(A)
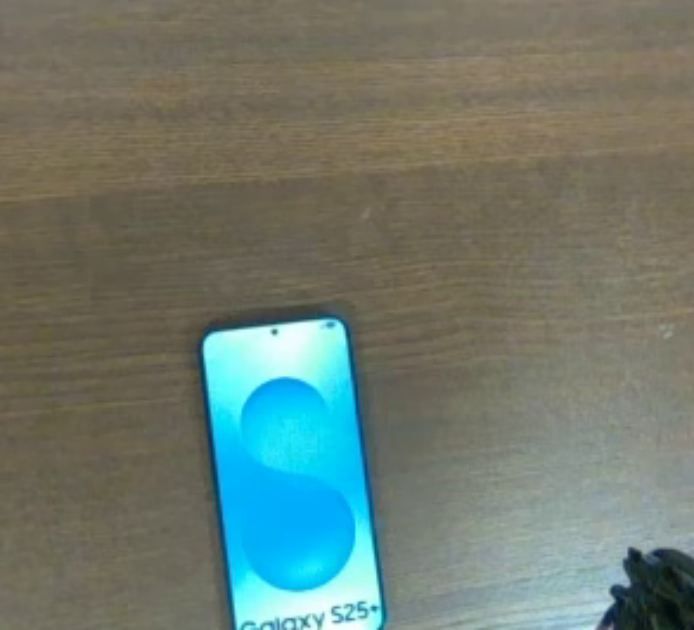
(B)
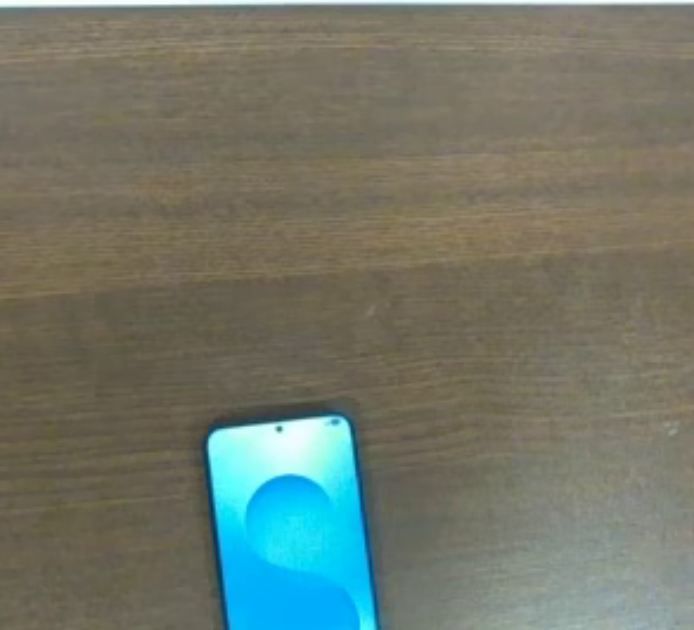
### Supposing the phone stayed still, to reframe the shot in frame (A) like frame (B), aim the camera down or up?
Up

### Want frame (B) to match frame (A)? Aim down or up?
Down

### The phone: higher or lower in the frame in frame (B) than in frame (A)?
Lower

